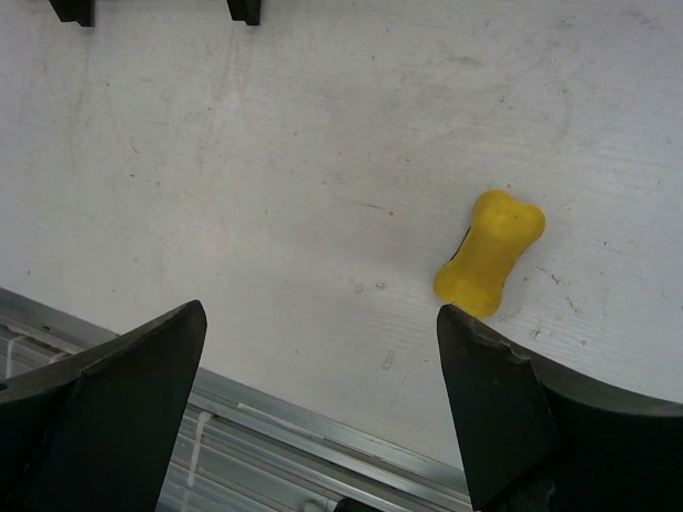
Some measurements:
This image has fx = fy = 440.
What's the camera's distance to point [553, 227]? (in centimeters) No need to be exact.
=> Approximately 26 cm.
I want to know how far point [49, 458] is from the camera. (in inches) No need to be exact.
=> Roughly 3 in.
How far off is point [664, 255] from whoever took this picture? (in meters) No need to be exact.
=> The depth is 0.24 m.
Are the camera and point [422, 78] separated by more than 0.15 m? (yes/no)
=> yes
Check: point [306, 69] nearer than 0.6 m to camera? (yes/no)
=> yes
